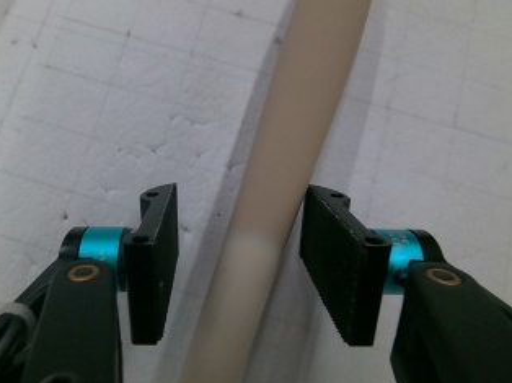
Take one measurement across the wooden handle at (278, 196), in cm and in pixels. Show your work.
True span: about 1.5 cm
Edge pixels: (241, 184), (300, 203)
Span in pixels = sqrt((300 - 241)^2 + (203 - 184)^2) = 62 px
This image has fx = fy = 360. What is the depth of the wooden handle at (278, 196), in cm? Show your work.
Depth = focal length * true span / span in pixels = 360 * 1.5 / 62 = 8.7 cm
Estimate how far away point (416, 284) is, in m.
0.063
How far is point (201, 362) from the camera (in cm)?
7.6
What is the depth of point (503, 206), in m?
0.118
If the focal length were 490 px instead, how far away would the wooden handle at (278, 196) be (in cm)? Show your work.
Depth = focal length * true span / span in pixels = 490 * 1.5 / 62 = 11.9 cm
